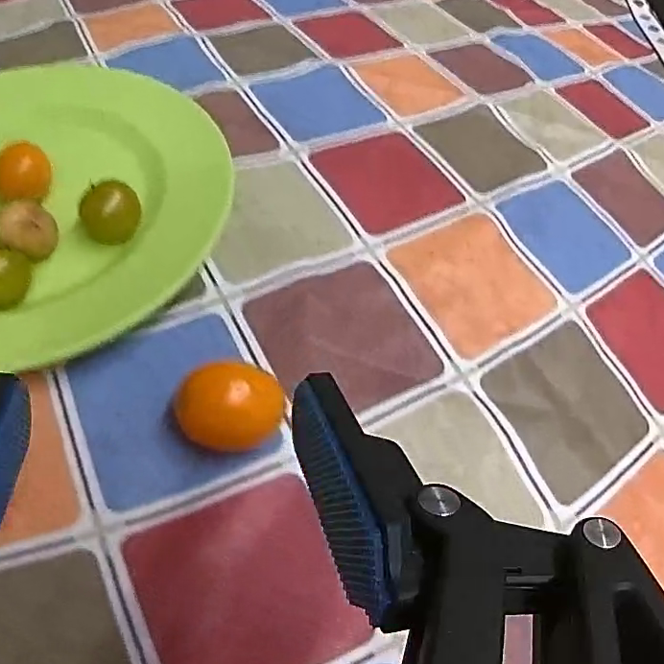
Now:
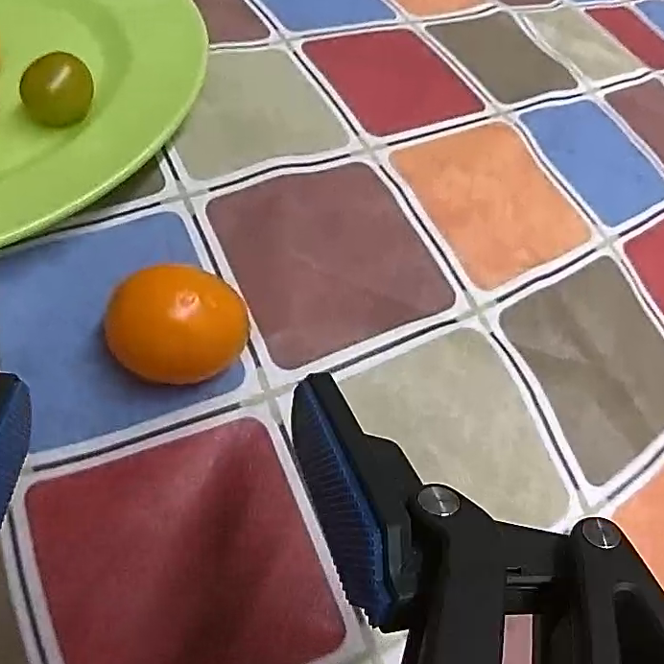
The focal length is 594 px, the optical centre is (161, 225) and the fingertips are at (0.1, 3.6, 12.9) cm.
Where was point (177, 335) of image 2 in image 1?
[232, 414]
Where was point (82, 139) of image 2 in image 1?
[135, 254]
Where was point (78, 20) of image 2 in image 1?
[114, 140]
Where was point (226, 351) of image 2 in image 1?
[269, 424]
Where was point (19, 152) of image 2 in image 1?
[82, 265]
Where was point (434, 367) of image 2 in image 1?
[429, 425]
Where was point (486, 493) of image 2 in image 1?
[482, 500]
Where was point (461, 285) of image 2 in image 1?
[448, 357]
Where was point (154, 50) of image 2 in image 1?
[186, 169]
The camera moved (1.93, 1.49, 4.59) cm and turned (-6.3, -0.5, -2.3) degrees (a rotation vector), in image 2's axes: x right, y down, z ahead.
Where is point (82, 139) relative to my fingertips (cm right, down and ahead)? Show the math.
In image 1: (135, 254)
Lens distortion: small
Corrected for the turn = (135, 254) rotated by (6.3, 0.5, 2.3) degrees = (140, 188)
Disparity in x = 140 − 82 = 58 px
Pixels from centre = 140 − 161 = -21 px
Depth = (focal length × move right − pixels from centre × move ahead) / disparity = (594 × 1.93 − (-21) × 4.59) / 58 = (1146.42 − (-96.39)) / 58 = 1242.81 / 58 = 21.4 cm
Right of the camera = (x − centre x) × depth / focal length = (82 − 161) × 21.4 / 594 = -2.8 cm
Down from the camera = (y − centre y) × depth / focal length = (139 − 225) × 21.4 / 594 = -3.1 cm
Offset = (right, down, depth) − fingertips = (-2.8, -3.1, 21.4) − (0.1, 3.6, 12.9) = (-2.9, -6.7, 8.5) cm
Between the fingers? no
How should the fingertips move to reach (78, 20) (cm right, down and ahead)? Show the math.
In image 1: (114, 140)
Lens distortion: too large to triangulate
Depth ≈ 27.0 cm
Right of the camera ≈ -4.0 cm
Down from the camera ≈ -9.8 cm
Offset = (right, down, depth) − fingertips = (-4.0, -9.8, 27.0) − (0.1, 3.6, 12.9) = (-4.1, -13.4, 14.1) cm
Between the fingers? no
